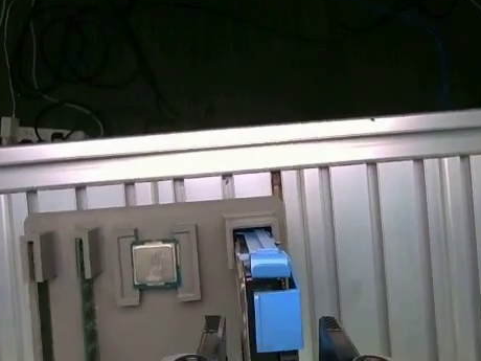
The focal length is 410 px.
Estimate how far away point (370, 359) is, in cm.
11.1
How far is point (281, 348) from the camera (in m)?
0.180
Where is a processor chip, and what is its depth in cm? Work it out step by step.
Position in the image: (154, 257)
Edge pixels: (154, 241), (156, 287)
Apparent size = √((156 - 154)² + (287 - 241)²) = 46 px
Physical size ≈ 3.6 cm
Depth = focal length · physical size / apparent size = 410 · 3.6 / 46 = 32.1 cm
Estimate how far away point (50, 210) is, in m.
0.332
